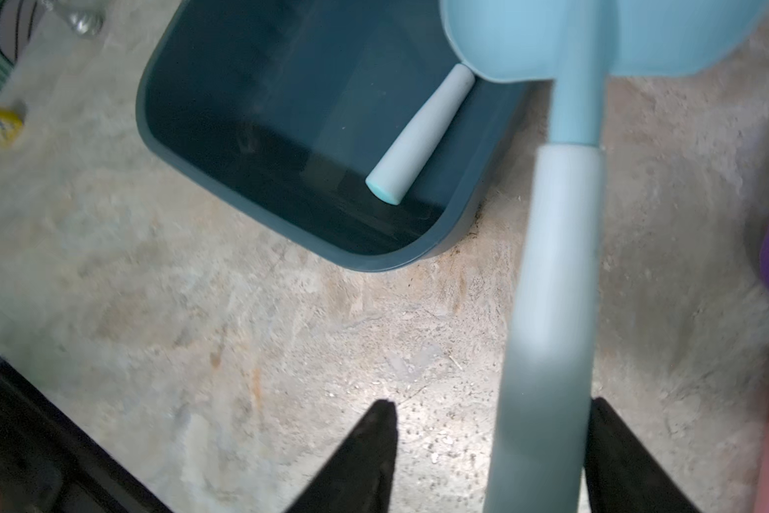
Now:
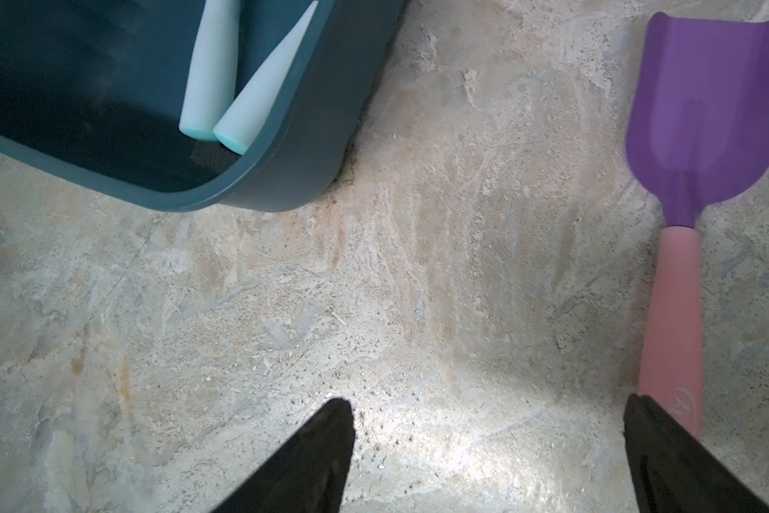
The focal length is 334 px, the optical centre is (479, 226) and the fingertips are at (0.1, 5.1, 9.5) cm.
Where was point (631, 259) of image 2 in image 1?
[751, 359]
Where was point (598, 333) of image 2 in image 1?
[711, 425]
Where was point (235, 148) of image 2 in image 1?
[385, 198]
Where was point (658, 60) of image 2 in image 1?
out of view
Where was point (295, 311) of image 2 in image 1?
[415, 347]
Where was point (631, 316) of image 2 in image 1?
[747, 415]
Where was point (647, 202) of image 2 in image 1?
out of view
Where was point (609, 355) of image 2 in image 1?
[721, 449]
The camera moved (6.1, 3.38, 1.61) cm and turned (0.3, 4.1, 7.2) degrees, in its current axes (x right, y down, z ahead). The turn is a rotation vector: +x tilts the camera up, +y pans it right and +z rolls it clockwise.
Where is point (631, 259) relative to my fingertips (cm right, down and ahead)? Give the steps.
Same point in image 1: (751, 359)
Lens distortion: small
Without the rotation = (751, 359) rotated by (-0.3, -4.1, -7.2) degrees = (727, 322)
Shift in x = 727 - 631 = 96 px
Pixels from centre = 727 - 479 = 248 px
Depth = (focal length * move right - pixels from centre * move ahead) / shift = (334 * 6.1 - 248 * 1.61) / 96 = (2037.4 - 399.28) / 96 = 1638.12 / 96 = 17.1 cm
Right of the camera = (x - centre x) * depth / focal length = (631 - 479) * 17.1 / 334 = 7.8 cm
Down from the camera = (y - centre y) * depth / focal length = (259 - 226) * 17.1 / 334 = 1.7 cm
From the fingertips = (right, down, depth) - fingertips = (7.8, 1.7, 17.1) - (0.1, 5.1, 9.5) = (7.7, -3.4, 7.6) cm
Between the fingers? no
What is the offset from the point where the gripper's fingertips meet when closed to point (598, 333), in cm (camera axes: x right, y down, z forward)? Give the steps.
Same point in image 1: (711, 425)
Lens distortion: small
Without the rotation = (711, 425) rotated by (-0.3, -4.1, -7.2) degrees = (700, 390)
Shift in x = 700 - 598 = 102 px
Pixels from centre = 700 - 479 = 221 px
Depth = (focal length * move right - pixels from centre * move ahead) / shift = (334 * 6.1 - 221 * 1.61) / 102 = (2037.4 - 355.81) / 102 = 1681.59 / 102 = 16.5 cm
Right of the camera ≈ 5.8 cm
Down from the camera ≈ 4.9 cm
From the fingertips = (right, down, depth) - fingertips = (5.8, 4.9, 16.5) - (0.1, 5.1, 9.5) = (5.7, -0.2, 7.0) cm
Between the fingers? no
